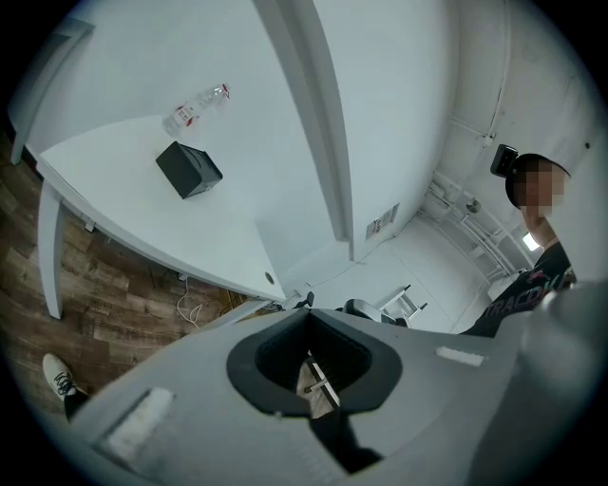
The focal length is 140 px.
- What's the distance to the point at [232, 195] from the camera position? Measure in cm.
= 75.4
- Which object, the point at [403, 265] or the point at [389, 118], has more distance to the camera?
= point at [403, 265]
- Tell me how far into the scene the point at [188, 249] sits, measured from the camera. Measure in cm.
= 27.0
